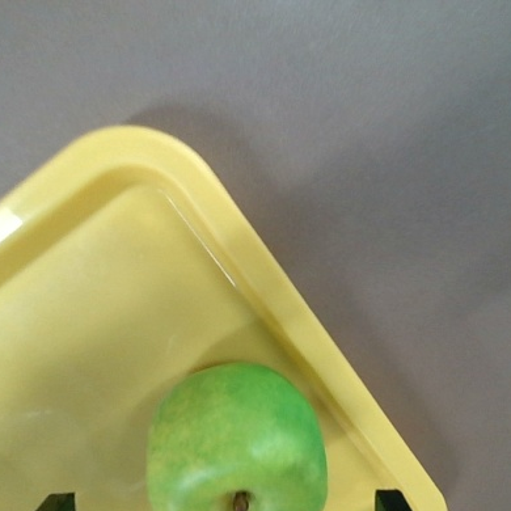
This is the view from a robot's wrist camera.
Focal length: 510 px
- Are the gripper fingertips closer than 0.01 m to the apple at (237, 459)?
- nope
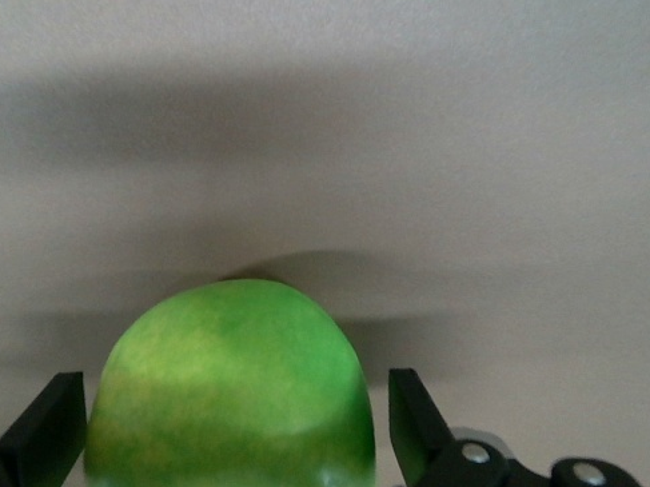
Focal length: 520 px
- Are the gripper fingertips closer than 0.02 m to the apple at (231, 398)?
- nope
